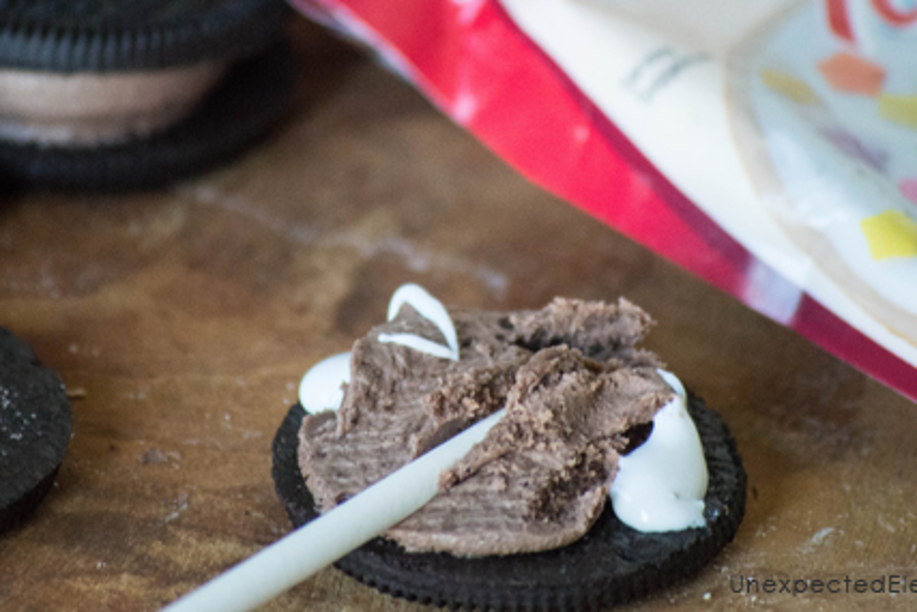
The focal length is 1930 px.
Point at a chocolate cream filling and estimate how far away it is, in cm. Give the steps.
Location: (522, 454)
Edges: (303, 471), (664, 385)
Apparent size = √((664 - 303)² + (471 - 385)²) = 371 px
True size ≈ 3.5 cm
Distance from the camera = focal length · true size / apparent size = 1930 · 3.5 / 371 = 18.2 cm
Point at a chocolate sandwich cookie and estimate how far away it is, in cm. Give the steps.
Location: (535, 473)
Edges: (282, 426), (741, 490)
Apparent size = √((741 - 282)² + (490 - 426)²) = 463 px
True size ≈ 4.3 cm
Distance from the camera = focal length · true size / apparent size = 1930 · 4.3 / 463 = 17.9 cm
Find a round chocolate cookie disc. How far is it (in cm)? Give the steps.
Location: (544, 572)
Edges: (295, 525), (733, 537)
Apparent size = √((733 - 295)² + (537 - 525)²) = 438 px
True size ≈ 3.9 cm
Distance from the camera = focal length · true size / apparent size = 1930 · 3.9 / 438 = 17.2 cm
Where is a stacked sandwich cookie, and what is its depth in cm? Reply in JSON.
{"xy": [78, 35], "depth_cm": 22.6}
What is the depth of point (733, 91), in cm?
21.7
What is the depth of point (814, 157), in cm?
20.6
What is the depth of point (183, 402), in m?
0.200
